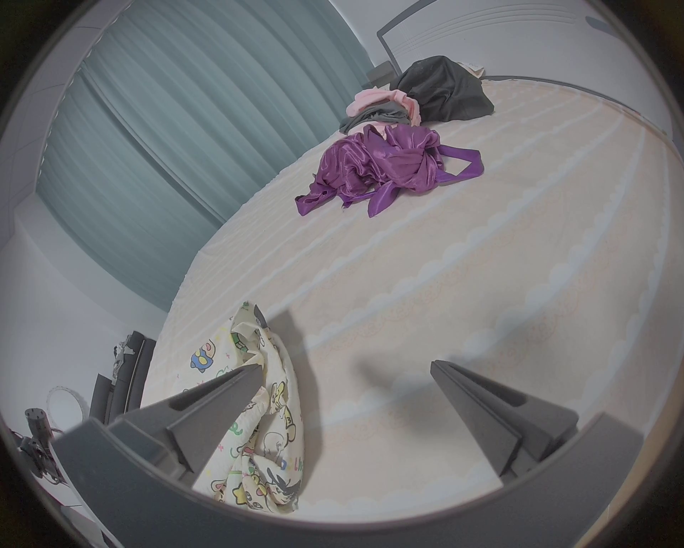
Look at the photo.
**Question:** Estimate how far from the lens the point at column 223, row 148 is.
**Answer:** 1.040 m

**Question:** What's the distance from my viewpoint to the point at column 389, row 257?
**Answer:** 0.192 m

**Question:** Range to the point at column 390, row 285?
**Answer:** 0.173 m

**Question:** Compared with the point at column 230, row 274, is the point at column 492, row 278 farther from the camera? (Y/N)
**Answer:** N

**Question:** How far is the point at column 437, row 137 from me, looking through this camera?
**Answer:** 0.195 m

